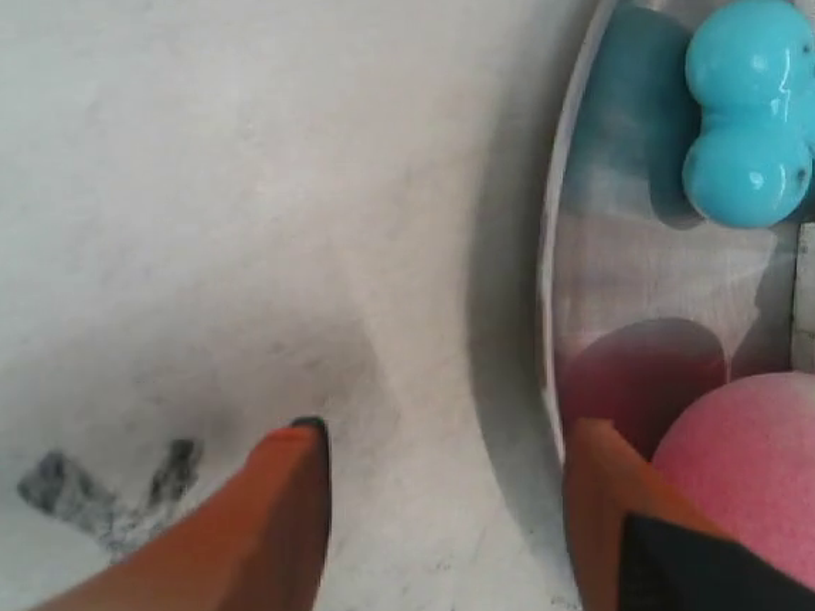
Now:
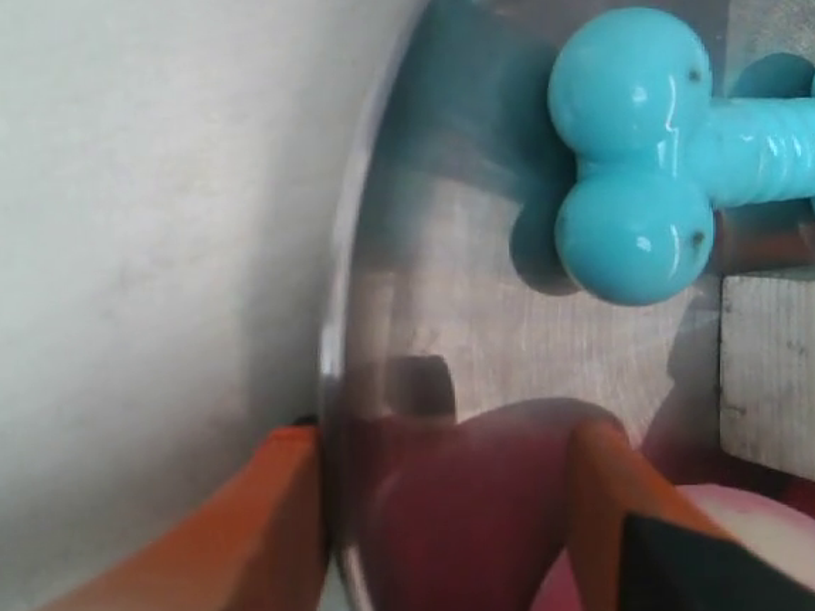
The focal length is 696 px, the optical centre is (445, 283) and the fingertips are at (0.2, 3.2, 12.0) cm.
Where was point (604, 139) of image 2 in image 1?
[730, 96]
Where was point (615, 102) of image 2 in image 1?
[741, 68]
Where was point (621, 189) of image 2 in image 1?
[741, 135]
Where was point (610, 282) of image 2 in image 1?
[727, 209]
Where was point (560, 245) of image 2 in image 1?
[688, 182]
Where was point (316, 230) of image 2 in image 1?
[520, 153]
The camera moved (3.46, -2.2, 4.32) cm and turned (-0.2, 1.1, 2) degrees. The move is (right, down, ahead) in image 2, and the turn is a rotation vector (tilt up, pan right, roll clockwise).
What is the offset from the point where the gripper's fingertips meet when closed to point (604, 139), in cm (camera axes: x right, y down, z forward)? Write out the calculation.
In image 1: (730, 96)
Lens distortion: small
With the camera's turn undone = (730, 96) rotated by (0.2, -1.1, -2) degrees = (708, 85)
Disparity in x = 708 − 604 = 104 px
Pixels from centre = 708 − 445 = 263 px
Depth = (focal length × move right − pixels from centre × move ahead) ÷ disparity = (696 × 3.46 − 263 × 4.32) ÷ 104 = (2408.16 − 1136.16) ÷ 104 = 1272 ÷ 104 = 12.2 cm
Right of the camera = (x − centre x) × depth ÷ focal length = (604 − 445) × 12.2 ÷ 696 = 2.8 cm
Down from the camera = (y − centre y) × depth ÷ focal length = (139 − 283) × 12.2 ÷ 696 = -2.5 cm
From the fingertips = (right, down, depth) − fingertips = (2.8, -2.5, 12.2) − (0.2, 3.2, 12.0) = (2.6, -5.7, 0.2) cm
Would closing now pinch that exact spot? no
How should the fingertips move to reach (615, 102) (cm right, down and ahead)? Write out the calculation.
In image 1: (741, 68)
Lens distortion: small
With the camera's turn undone = (741, 68) rotated by (0.2, -1.1, -2) degrees = (718, 57)
Disparity in x = 718 − 615 = 103 px
Pixels from centre = 718 − 445 = 273 px
Depth = (focal length × move right − pixels from centre × move ahead) ÷ disparity = (696 × 3.46 − 273 × 4.32) ÷ 103 = (2408.16 − 1179.36) ÷ 103 = 1228.8 ÷ 103 = 11.9 cm
Right of the camera = (x − centre x) × depth ÷ focal length = (615 − 445) × 11.9 ÷ 696 = 2.9 cm
Down from the camera = (y − centre y) × depth ÷ focal length = (102 − 283) × 11.9 ÷ 696 = -3.1 cm
From the fingertips = (right, down, depth) − fingertips = (2.9, -3.1, 11.9) − (0.2, 3.2, 12.0) = (2.7, -6.3, -0.1) cm
Would closing now pinch that exact spot? no
